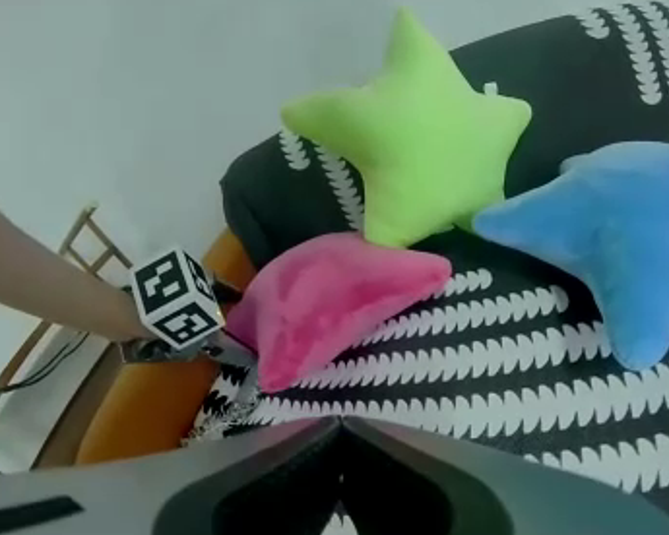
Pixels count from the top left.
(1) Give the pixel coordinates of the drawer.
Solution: I'd need a view that shows the drawer, and this one doesn't.
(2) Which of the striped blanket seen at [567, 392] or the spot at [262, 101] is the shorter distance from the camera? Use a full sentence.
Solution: In this photo, of the striped blanket seen at [567, 392] and the spot at [262, 101], the one closer to the camera is the striped blanket seen at [567, 392].
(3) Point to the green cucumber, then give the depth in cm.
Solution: No green cucumber in view, so I can't say.
